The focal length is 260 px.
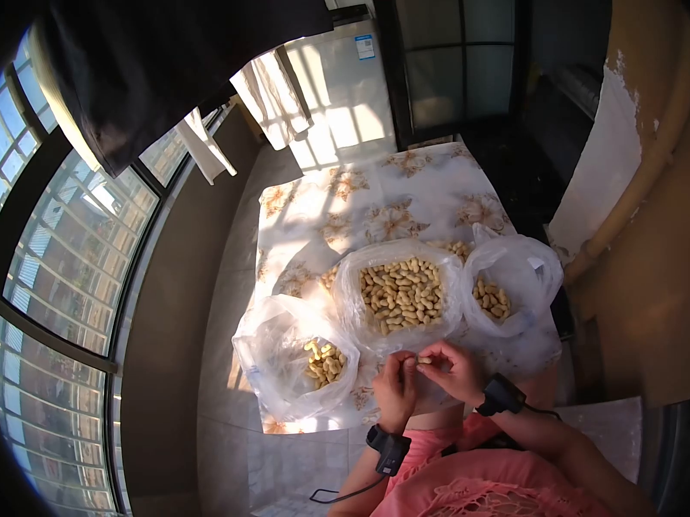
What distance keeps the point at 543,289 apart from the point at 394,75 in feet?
3.57

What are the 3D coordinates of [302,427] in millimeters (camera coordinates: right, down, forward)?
(-86, 317, 417)

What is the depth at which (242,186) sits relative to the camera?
166.4 cm

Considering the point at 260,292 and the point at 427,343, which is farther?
the point at 260,292

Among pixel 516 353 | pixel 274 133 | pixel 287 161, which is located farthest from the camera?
pixel 287 161

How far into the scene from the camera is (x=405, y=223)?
22.54 inches

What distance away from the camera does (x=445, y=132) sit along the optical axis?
126.9 cm

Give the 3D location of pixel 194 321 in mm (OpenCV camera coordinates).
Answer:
(-761, 315, 1146)

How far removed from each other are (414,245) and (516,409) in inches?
11.78

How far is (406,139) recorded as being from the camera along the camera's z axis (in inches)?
49.36

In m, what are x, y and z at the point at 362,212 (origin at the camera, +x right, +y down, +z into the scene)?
(0.041, -0.110, 0.619)

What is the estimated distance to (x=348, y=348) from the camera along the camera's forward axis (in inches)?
16.98

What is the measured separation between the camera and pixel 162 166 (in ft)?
5.11

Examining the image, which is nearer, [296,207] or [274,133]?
[296,207]

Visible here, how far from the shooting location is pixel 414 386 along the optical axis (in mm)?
371

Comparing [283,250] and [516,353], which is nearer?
[516,353]

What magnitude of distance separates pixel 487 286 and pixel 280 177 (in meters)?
1.54

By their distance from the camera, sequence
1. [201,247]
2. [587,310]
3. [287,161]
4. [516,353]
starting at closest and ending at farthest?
[516,353] → [587,310] → [201,247] → [287,161]

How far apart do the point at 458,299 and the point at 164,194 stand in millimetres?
1401

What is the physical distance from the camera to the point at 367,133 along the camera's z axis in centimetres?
116.0

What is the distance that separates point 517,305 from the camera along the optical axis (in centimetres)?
41.1

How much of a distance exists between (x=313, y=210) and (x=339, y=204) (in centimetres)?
6.9

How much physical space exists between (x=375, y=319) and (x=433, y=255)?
15.5 centimetres
